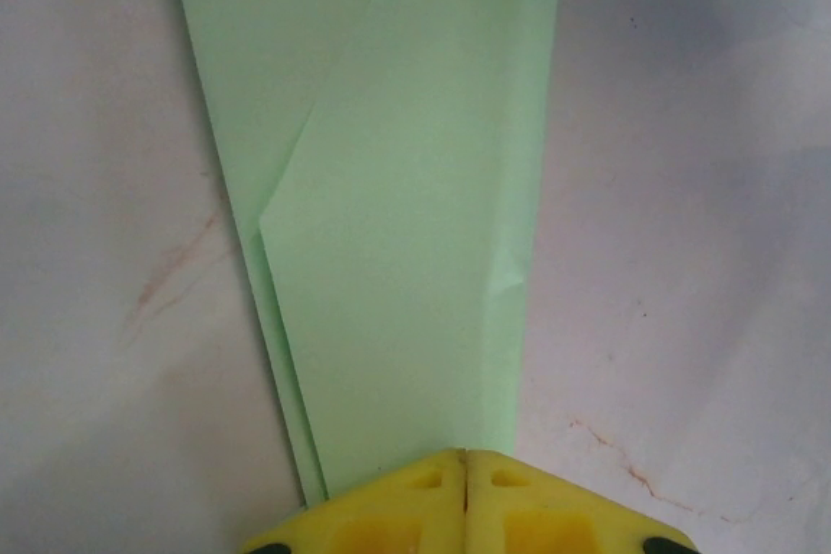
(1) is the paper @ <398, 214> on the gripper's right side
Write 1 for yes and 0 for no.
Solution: 0
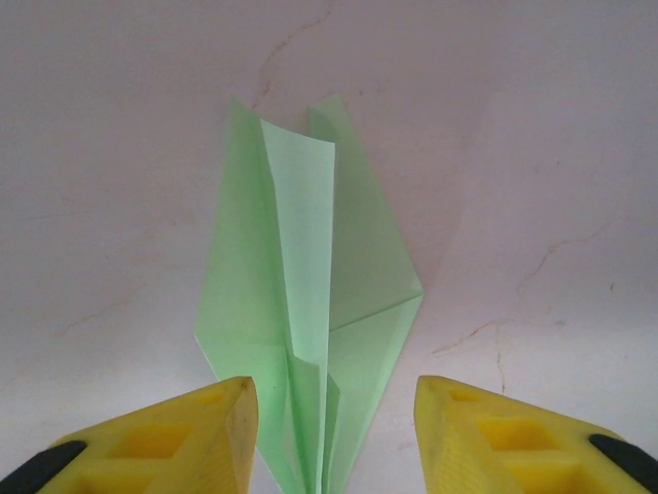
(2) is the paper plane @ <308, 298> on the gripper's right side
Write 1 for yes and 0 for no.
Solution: 0
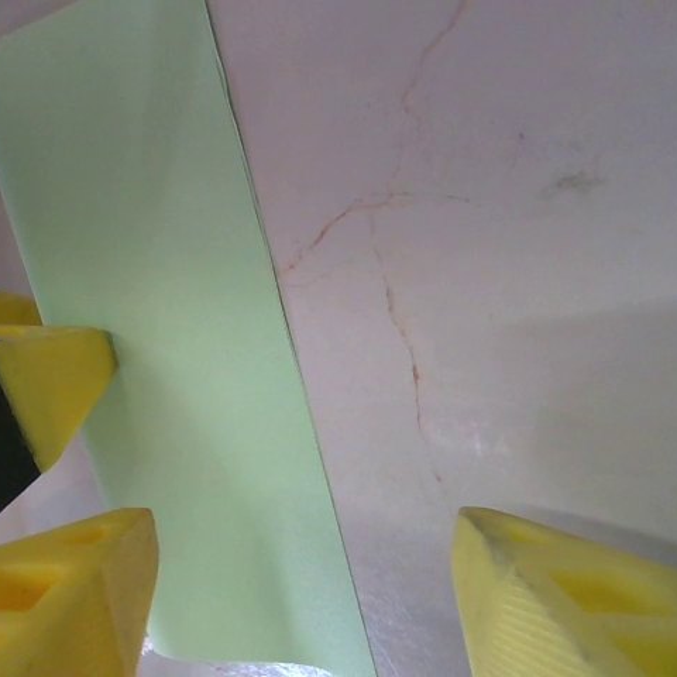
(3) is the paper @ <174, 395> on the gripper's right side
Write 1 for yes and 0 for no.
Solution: 0
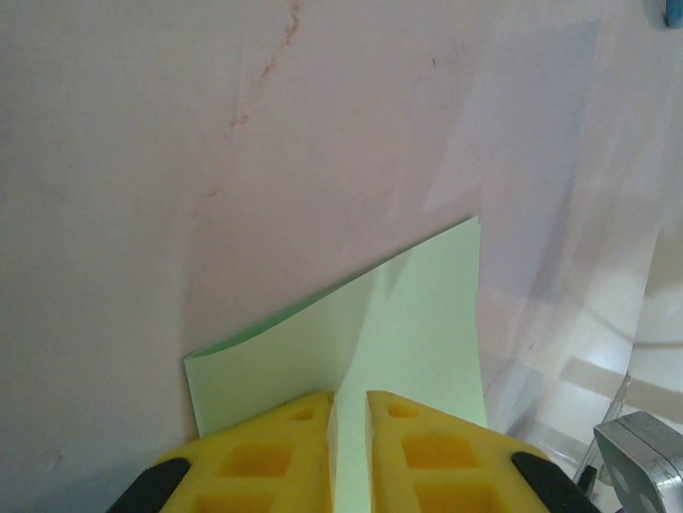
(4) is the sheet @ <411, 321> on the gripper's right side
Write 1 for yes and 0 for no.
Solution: 1
